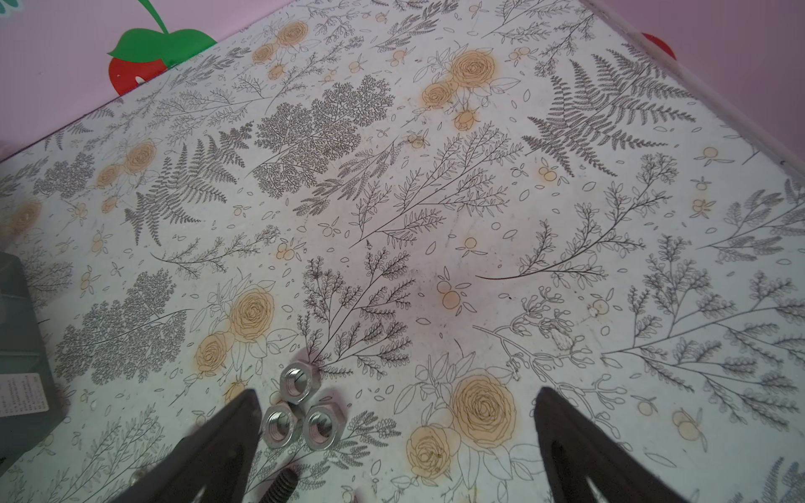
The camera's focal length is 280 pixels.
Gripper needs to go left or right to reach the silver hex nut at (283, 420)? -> left
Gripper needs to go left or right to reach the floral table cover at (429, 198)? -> right
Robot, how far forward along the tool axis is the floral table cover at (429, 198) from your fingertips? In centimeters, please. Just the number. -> 16.2
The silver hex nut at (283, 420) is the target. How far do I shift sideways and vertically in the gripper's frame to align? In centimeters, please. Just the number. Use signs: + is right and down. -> (-8.0, 10.0)
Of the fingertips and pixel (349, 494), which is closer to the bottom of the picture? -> pixel (349, 494)
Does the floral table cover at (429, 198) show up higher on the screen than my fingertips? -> yes
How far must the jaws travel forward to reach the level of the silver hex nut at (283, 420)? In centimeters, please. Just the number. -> 6.2
